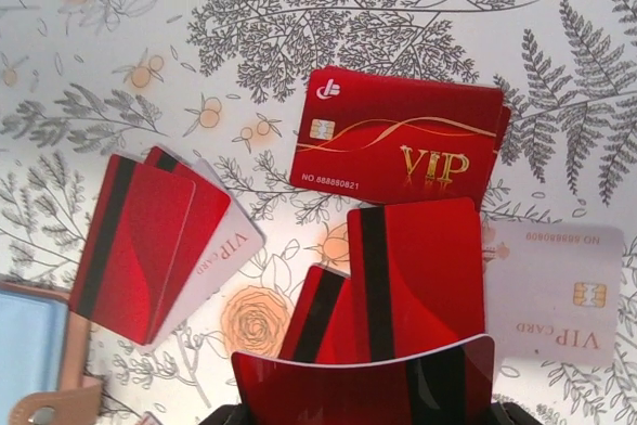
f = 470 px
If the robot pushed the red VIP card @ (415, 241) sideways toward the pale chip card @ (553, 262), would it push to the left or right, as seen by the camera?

Right.

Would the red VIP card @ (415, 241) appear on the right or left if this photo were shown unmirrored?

Right.

